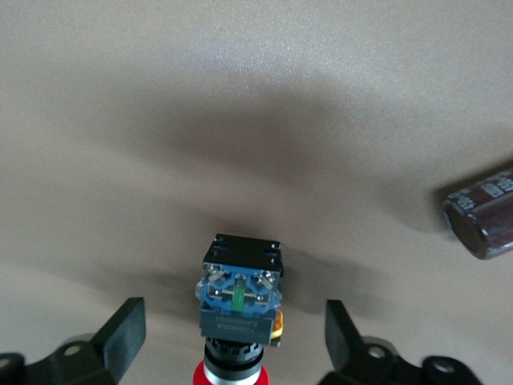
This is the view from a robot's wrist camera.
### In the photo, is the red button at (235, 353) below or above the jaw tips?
below

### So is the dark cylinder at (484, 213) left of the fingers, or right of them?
right

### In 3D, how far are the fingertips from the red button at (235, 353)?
2.6 centimetres

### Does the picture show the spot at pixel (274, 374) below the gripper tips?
yes

